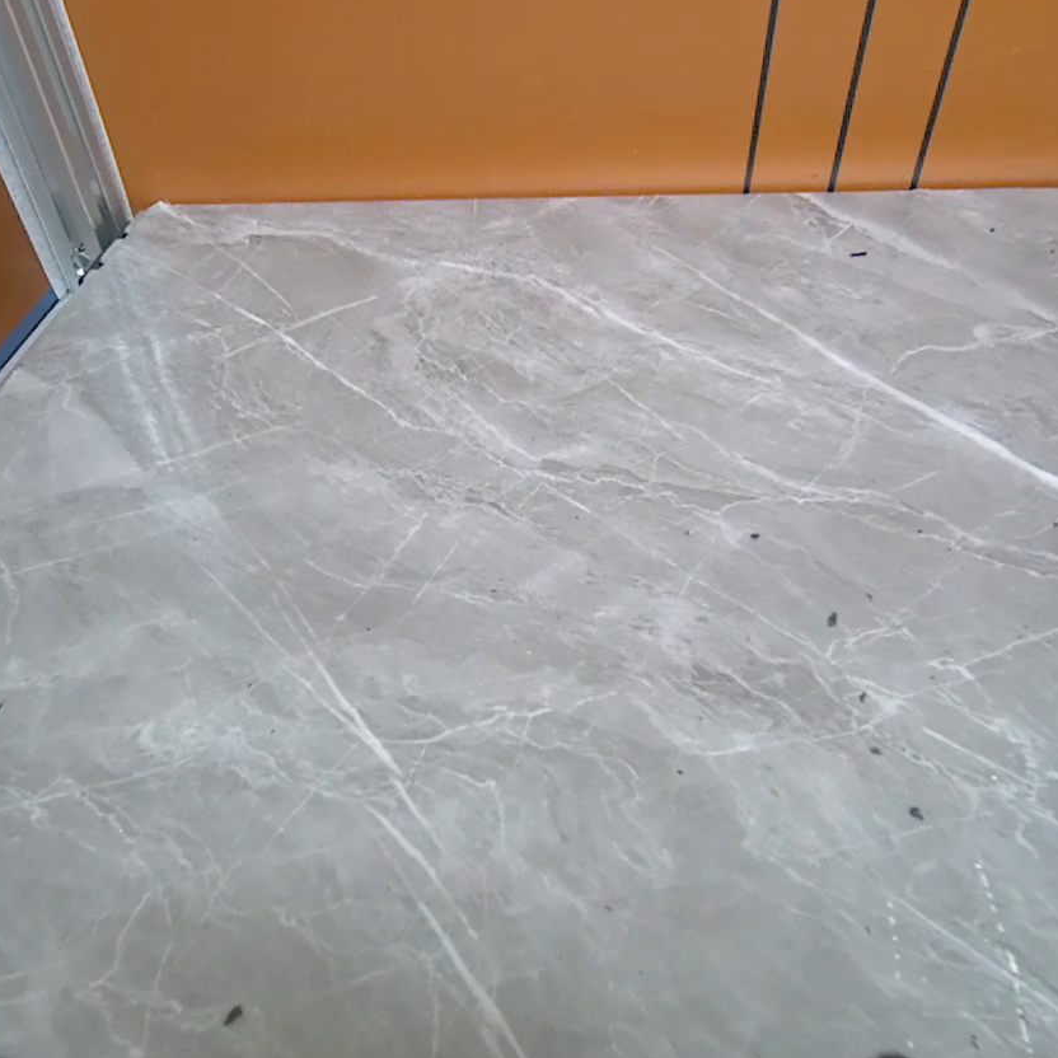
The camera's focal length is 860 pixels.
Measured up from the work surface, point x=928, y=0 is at 5 cm.
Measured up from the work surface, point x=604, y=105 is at 2 cm.
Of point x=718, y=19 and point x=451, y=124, point x=451, y=124 is lower.
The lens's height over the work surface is 17 cm.
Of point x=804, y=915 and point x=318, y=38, point x=804, y=915 is lower.
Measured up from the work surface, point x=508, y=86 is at 3 cm.
